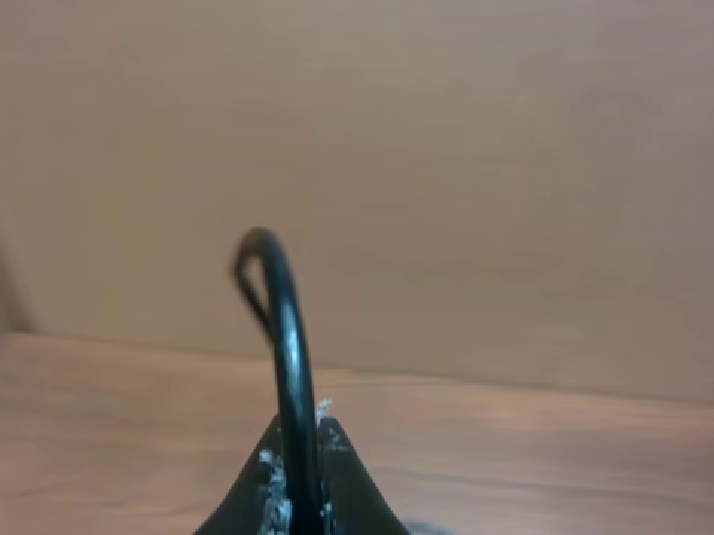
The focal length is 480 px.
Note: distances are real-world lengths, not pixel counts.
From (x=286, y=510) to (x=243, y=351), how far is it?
72.6 cm

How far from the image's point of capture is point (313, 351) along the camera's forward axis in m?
0.748

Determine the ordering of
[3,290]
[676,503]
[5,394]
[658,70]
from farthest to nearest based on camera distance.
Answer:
[3,290] > [5,394] > [676,503] > [658,70]

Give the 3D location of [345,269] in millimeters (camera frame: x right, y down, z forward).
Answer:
(-17, 3, 658)

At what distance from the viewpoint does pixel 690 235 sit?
599 mm

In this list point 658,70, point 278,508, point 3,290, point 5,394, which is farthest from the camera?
point 3,290

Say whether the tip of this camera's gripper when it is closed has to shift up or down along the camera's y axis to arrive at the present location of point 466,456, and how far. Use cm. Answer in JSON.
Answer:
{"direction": "down", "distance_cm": 21.2}

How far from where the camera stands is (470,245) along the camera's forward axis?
2.057ft

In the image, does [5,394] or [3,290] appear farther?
[3,290]

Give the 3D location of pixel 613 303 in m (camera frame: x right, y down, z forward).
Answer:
(0.333, 0.048, 0.660)

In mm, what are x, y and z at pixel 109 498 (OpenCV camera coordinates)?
(-298, 279, 553)

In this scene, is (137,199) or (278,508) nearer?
(278,508)

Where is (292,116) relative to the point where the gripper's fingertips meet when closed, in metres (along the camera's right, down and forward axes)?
(-0.065, -0.207, 0.455)

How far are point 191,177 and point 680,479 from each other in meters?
0.723

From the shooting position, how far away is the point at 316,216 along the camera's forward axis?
0.616 m

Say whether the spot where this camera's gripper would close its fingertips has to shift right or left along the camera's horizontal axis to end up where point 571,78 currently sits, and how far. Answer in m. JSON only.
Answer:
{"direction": "right", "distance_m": 0.226}

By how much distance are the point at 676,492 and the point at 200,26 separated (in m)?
0.780

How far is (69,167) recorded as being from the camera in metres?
0.603

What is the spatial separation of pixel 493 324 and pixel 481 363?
76 mm

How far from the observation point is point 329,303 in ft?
2.274

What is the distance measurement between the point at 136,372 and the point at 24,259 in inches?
9.55

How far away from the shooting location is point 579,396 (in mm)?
735

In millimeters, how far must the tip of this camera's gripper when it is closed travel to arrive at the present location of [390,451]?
581

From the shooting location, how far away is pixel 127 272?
0.689 m

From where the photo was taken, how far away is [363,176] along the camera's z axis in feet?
1.912

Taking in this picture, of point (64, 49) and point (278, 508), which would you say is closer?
point (278, 508)

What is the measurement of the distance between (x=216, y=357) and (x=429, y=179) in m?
0.428
